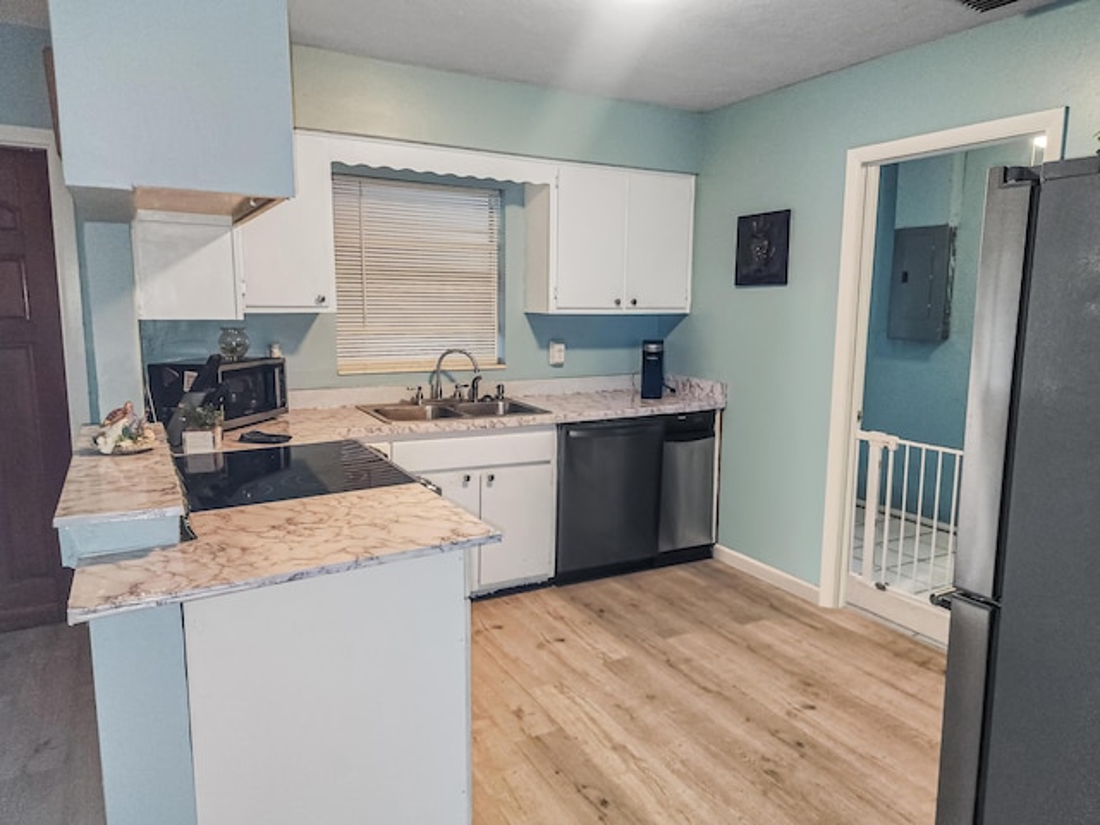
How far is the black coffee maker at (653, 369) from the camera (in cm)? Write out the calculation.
Endpoints: (652, 339), (652, 399)
Physical size ≈ 33.9 cm
Size in pixels = 399 - 339 = 60 px
Focal length ≈ 720 px
Depth = focal length * physical size / size in pixels = 720 * 33.9 / 60 = 406.8 cm
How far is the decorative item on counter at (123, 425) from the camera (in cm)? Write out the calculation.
Endpoints: (92, 439), (155, 439)
Physical size ≈ 18.4 cm
Size in pixels = 155 - 92 = 63 px
Depth = focal length * physical size / size in pixels = 720 * 18.4 / 63 = 210.3 cm
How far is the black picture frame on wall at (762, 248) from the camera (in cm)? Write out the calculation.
Endpoints: (763, 212), (762, 286)
Physical size ≈ 37.7 cm
Size in pixels = sqrt((763 - 762)^2 + (286 - 212)^2) = 74 px
Depth = focal length * physical size / size in pixels = 720 * 37.7 / 74 = 366.8 cm
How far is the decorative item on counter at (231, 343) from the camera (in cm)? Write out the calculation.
Endpoints: (233, 326), (233, 361)
Physical size ≈ 14.8 cm
Size in pixels = 361 - 326 = 35 px
Depth = focal length * physical size / size in pixels = 720 * 14.8 / 35 = 304.5 cm
